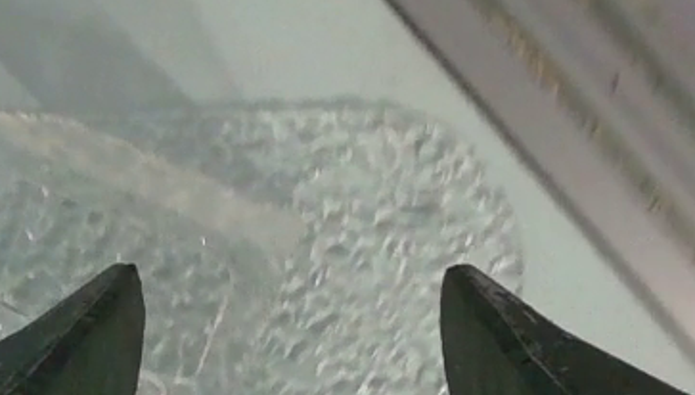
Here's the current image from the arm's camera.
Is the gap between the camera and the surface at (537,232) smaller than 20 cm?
no
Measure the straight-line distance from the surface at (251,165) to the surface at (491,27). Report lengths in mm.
Around 108 mm.
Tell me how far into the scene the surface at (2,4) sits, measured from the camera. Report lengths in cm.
Approximately 30.4 cm.
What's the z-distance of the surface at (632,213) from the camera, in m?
I'd estimate 0.330 m.
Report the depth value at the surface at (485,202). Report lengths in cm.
30.8 cm or so.
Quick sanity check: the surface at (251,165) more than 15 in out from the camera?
no
